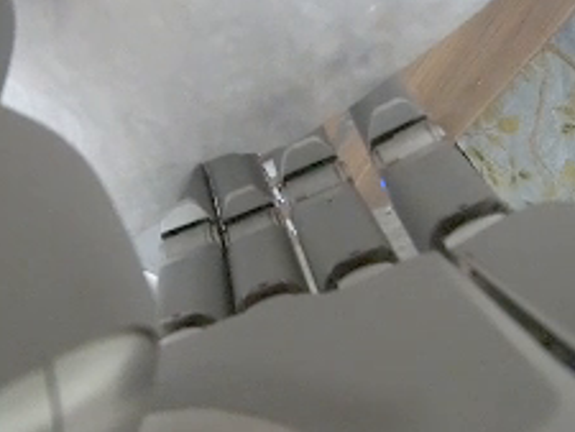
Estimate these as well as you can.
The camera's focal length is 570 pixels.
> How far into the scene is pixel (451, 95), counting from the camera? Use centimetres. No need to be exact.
65
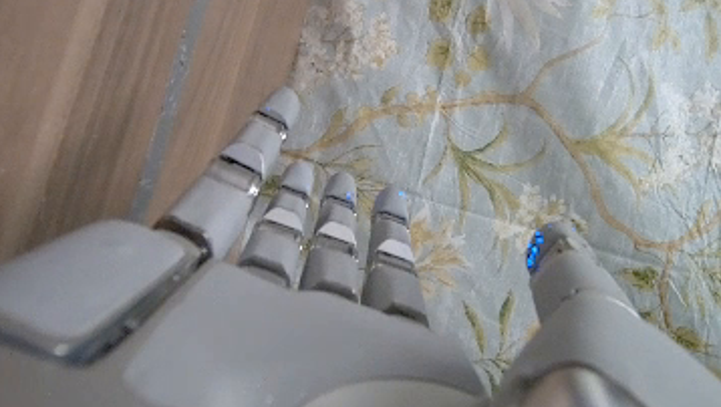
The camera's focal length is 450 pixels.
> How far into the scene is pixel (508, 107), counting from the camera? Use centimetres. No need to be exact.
50
